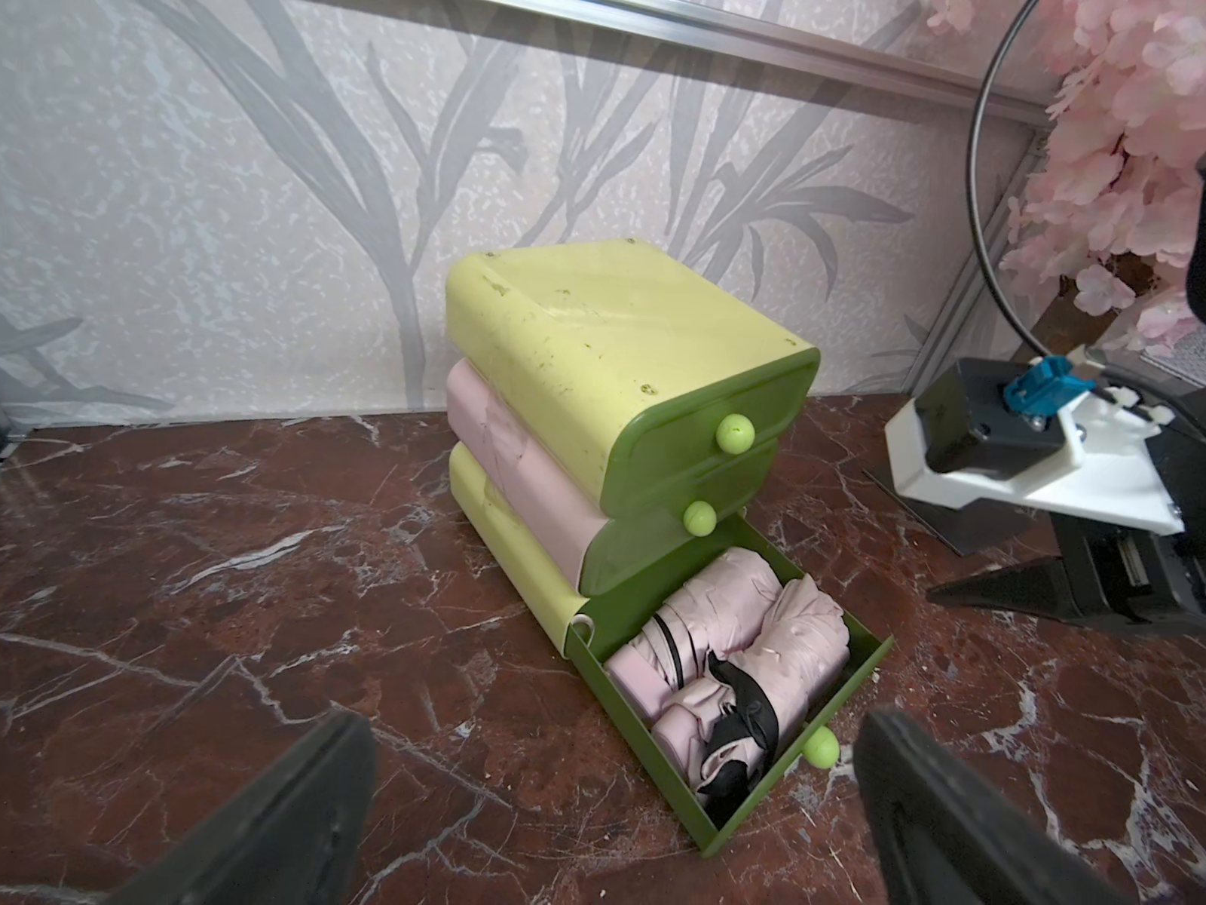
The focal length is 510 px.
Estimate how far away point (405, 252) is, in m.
0.534
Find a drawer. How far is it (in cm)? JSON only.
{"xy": [609, 344], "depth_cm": 29.8}
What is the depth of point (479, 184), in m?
0.519
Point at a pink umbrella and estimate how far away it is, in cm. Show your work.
Location: (709, 617)
Endpoints: (620, 689), (771, 570)
Apparent size = √((771 − 620)² + (689 − 570)²) = 192 px
True size ≈ 15.3 cm
Distance = focal length × true size / apparent size = 510 × 15.3 / 192 = 40.6 cm
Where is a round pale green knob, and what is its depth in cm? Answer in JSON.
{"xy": [734, 431], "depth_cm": 31.1}
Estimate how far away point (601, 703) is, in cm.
34.8
